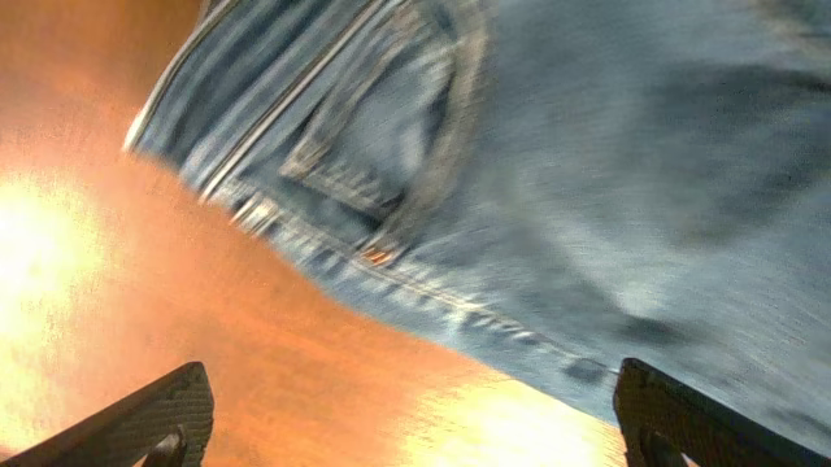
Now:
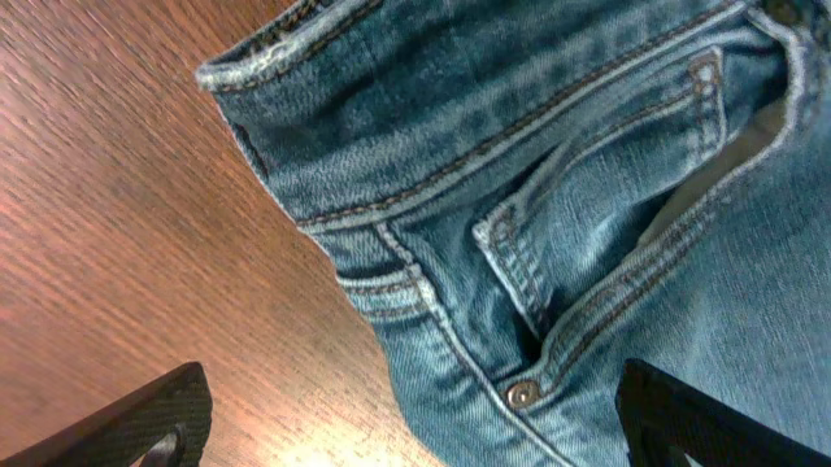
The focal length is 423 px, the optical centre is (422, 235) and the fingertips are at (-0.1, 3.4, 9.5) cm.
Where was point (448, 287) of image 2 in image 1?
[285, 201]
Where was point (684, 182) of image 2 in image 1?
[449, 86]
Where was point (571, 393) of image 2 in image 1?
[413, 249]
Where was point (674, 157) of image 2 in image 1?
[411, 80]
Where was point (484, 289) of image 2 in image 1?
[321, 199]
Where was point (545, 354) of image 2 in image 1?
[386, 227]
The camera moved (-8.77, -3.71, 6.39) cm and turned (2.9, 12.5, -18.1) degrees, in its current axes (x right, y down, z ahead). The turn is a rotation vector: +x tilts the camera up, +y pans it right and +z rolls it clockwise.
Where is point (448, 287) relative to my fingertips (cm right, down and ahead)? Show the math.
Same point in image 1: (285, 201)
Lens distortion: small
Without the rotation = (285, 201) rotated by (-2.9, -12.5, 18.1) degrees = (193, 160)
Parallax in x = 193 − 448 = -255 px
Pixels from centre = 193 − 422 = -229 px
Depth = (focal length × move right − pixels from centre × move ahead) ÷ parallax = (423 × (-8.77) − (-229) × 6.39) ÷ (-255) = (-3709.71 − (-1463.31)) ÷ (-255) = -2246.4 ÷ (-255) = 8.8 cm
Right of the camera = (x − centre x) × depth ÷ focal length = (448 − 422) × 8.8 ÷ 423 = 0.5 cm
Down from the camera = (y − centre y) × depth ÷ focal length = (287 − 235) × 8.8 ÷ 423 = 1.1 cm
Offset = (right, down, depth) − fingertips = (0.5, 1.1, 8.8) − (-0.1, 3.4, 9.5) = (0.6, -2.3, -0.7) cm
Between the fingers? no
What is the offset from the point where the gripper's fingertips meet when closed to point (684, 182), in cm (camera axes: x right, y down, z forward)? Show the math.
Same point in image 1: (449, 86)
Lens distortion: small
Without the rotation = (449, 86) rotated by (-2.9, -12.5, 18.1) degrees = (399, 111)
Parallax in x = 399 − 684 = -285 px
Pixels from centre = 399 − 422 = -23 px
Depth = (focal length × move right − pixels from centre × move ahead) ÷ parallax = (423 × (-8.77) − (-23) × 6.39) ÷ (-285) = (-3709.71 − (-146.97)) ÷ (-285) = -3562.74 ÷ (-285) = 12.5 cm
Right of the camera = (x − centre x) × depth ÷ focal length = (684 − 422) × 12.5 ÷ 423 = 7.7 cm
Down from the camera = (y − centre y) × depth ÷ focal length = (182 − 235) × 12.5 ÷ 423 = -1.6 cm
Offset = (right, down, depth) − fingertips = (7.7, -1.6, 12.5) − (-0.1, 3.4, 9.5) = (7.8, -5.0, 3.0) cm
Between the fingers? no
